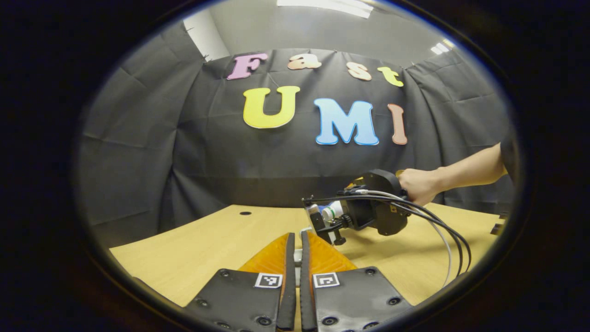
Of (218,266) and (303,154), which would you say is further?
(303,154)

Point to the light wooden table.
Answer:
[194, 249]

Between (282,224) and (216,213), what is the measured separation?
0.35 metres

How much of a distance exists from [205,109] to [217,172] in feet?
1.51

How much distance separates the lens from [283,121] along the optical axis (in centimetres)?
75.7

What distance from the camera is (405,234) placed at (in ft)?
1.10

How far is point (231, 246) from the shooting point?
33.8 cm

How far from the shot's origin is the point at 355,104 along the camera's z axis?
0.75m

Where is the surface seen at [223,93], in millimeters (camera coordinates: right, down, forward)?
(-475, -549, 748)

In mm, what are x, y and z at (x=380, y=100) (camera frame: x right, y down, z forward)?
(528, -504, 757)

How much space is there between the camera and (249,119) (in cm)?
74.7

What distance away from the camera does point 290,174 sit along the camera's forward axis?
770 millimetres

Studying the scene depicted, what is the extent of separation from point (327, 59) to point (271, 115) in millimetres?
670

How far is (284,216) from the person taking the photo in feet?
2.08

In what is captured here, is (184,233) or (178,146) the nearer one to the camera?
(184,233)

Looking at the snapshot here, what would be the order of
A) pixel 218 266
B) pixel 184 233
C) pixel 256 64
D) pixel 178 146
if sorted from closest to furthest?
1. pixel 218 266
2. pixel 184 233
3. pixel 178 146
4. pixel 256 64

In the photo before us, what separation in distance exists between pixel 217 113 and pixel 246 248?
2.635 feet

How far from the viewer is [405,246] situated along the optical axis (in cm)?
27.1
